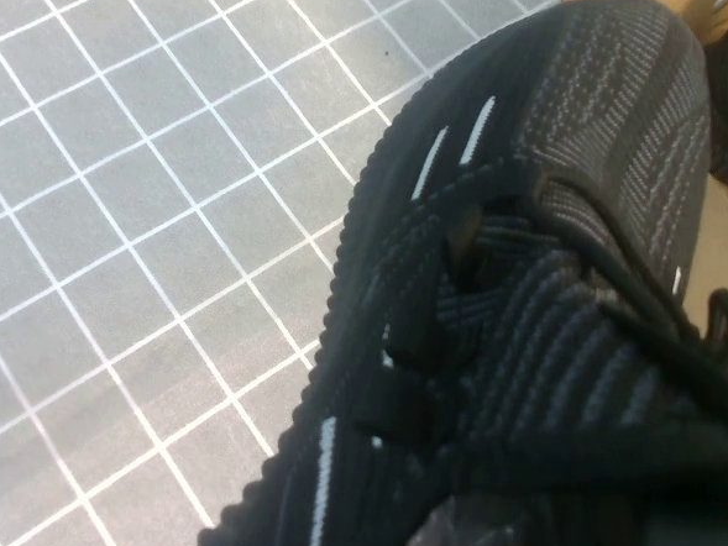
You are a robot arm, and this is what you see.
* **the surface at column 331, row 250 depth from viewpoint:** 390 mm
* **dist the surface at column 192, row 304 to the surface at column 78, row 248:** 64 mm
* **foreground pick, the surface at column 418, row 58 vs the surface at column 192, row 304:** The surface at column 192, row 304
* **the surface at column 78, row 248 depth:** 375 mm
